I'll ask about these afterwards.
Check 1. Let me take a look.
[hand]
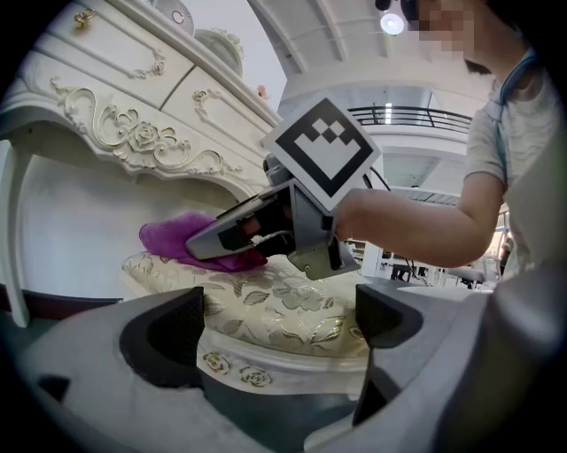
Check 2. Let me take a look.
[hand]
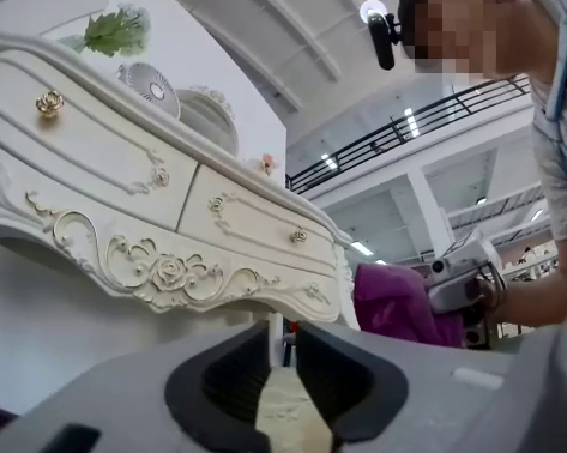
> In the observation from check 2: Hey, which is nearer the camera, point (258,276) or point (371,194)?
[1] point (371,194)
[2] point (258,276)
2
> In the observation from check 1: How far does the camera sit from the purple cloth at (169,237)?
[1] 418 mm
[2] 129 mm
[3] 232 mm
2
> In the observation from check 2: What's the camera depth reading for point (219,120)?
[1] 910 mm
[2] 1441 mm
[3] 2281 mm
1
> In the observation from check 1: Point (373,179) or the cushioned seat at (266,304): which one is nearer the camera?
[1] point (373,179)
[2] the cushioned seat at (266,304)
2
